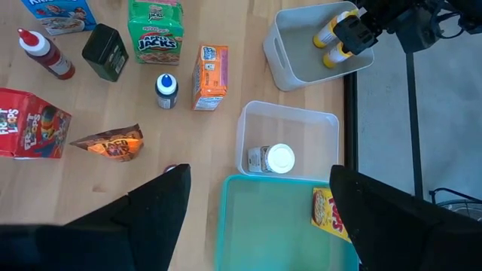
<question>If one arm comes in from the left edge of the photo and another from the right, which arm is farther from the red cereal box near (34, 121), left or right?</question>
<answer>right</answer>
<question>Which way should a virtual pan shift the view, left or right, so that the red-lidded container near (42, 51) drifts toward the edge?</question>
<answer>right</answer>
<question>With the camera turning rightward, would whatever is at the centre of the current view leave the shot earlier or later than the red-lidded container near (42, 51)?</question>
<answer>later</answer>
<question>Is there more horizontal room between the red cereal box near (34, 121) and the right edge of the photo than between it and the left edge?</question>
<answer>yes</answer>
